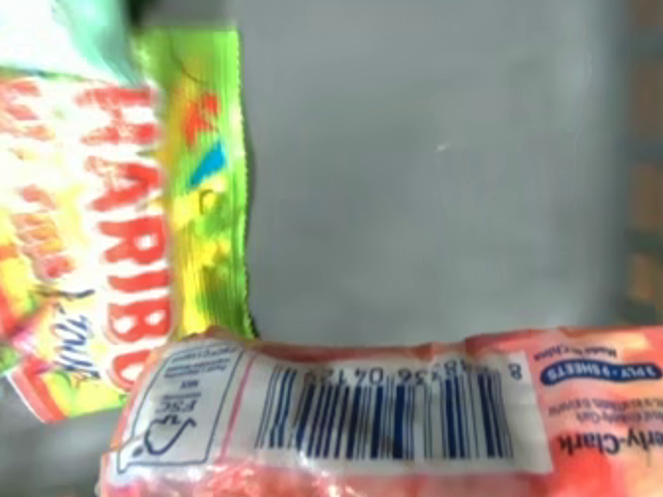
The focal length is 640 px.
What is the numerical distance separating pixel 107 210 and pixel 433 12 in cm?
12.2

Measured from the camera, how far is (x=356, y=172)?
0.758 feet

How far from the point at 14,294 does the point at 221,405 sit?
0.17 meters

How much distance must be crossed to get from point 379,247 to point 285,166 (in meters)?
0.04

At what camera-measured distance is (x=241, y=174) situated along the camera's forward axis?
22.8 centimetres

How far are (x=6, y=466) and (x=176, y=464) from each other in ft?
0.74

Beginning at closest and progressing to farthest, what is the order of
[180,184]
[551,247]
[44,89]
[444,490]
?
[444,490] < [44,89] < [180,184] < [551,247]

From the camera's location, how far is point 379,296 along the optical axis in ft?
0.81

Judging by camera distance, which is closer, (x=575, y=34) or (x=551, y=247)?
(x=575, y=34)

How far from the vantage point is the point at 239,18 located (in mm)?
214

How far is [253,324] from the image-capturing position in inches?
9.81

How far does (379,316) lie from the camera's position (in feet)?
0.81

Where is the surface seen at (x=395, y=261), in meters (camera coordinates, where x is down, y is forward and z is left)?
(0.005, 0.241, -0.025)

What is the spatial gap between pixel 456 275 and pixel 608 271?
5.9cm

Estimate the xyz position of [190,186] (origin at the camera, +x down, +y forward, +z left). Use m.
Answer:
(-0.020, 0.221, 0.045)

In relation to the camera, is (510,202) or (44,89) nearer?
(44,89)

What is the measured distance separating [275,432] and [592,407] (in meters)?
0.03

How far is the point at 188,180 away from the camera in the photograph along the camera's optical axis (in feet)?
0.72

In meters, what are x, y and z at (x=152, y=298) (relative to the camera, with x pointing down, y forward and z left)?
(0.017, 0.224, 0.058)

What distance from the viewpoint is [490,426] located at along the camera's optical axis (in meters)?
0.06

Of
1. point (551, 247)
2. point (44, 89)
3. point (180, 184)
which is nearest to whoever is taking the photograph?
point (44, 89)

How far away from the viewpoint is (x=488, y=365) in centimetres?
6.9

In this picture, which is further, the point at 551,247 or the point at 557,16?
the point at 551,247
